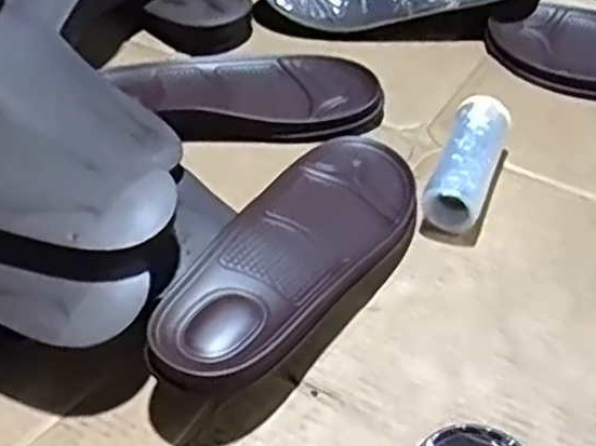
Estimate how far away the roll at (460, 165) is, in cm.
55.5
